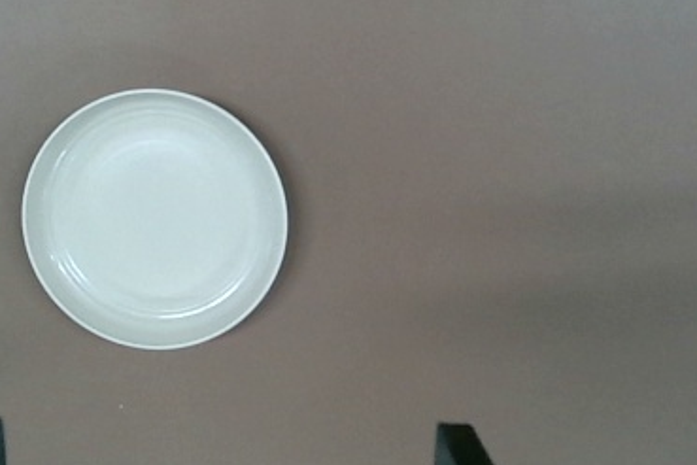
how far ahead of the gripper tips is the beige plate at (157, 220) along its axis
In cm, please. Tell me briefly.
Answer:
Something like 40.0 cm.
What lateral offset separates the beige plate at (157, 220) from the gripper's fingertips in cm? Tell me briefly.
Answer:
For the beige plate at (157, 220): 7.5 cm to the left.
